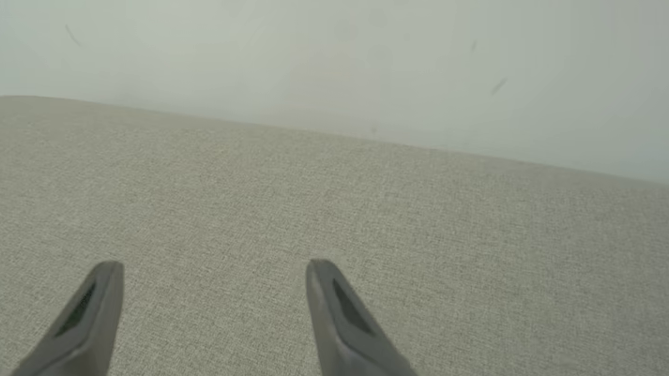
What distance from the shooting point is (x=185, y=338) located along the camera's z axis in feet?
0.714

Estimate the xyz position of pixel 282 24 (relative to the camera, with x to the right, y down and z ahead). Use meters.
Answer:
(-0.058, -0.181, 0.524)

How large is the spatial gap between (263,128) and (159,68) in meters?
0.266

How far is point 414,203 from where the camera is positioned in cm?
32.2

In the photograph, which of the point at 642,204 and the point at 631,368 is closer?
the point at 631,368

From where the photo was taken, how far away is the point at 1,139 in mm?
390

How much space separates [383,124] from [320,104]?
76mm

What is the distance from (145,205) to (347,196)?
139mm

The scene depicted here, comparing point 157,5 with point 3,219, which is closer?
point 3,219

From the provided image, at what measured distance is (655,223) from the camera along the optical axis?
1.059ft

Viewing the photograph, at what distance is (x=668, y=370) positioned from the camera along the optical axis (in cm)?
22.8

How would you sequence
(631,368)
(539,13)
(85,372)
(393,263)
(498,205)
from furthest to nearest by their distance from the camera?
1. (539,13)
2. (498,205)
3. (393,263)
4. (631,368)
5. (85,372)

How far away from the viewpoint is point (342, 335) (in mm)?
83

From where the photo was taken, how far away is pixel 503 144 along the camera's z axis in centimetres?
53.5

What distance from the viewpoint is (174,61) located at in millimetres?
588

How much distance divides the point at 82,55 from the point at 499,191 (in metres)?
0.587

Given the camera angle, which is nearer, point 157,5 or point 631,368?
point 631,368

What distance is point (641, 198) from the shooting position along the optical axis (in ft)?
1.155

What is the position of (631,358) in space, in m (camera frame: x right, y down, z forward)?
(0.133, 0.078, 0.232)

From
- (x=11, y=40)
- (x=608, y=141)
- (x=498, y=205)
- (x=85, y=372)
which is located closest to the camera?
(x=85, y=372)

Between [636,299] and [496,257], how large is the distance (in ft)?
0.218

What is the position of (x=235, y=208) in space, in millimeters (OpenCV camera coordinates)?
(-66, 14, 303)

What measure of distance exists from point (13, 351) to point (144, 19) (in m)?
0.477
